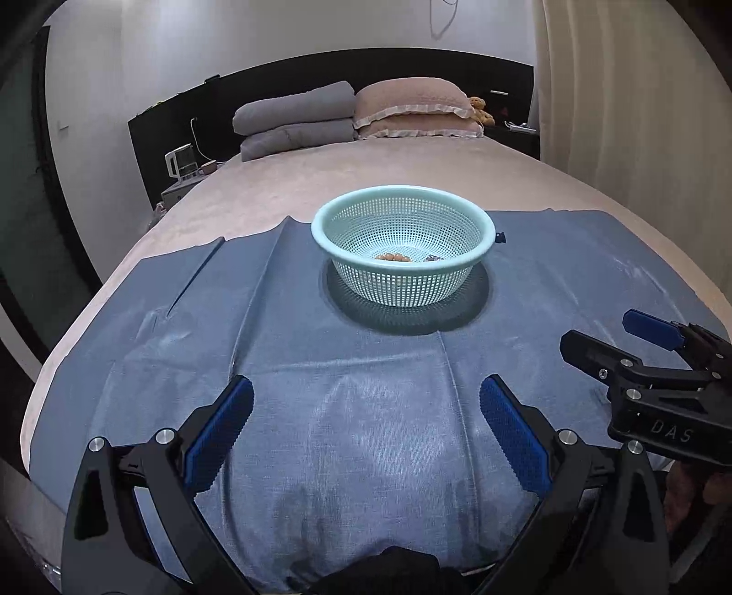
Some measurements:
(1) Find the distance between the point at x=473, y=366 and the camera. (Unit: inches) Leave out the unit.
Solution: 9.5
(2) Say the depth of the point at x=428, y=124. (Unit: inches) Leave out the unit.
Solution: 49.3
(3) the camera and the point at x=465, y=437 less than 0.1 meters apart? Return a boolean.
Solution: false
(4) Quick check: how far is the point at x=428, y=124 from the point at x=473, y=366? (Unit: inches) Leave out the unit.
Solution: 55.9
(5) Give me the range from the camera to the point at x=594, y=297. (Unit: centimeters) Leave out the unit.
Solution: 28.6
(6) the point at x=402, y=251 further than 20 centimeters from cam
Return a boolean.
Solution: true
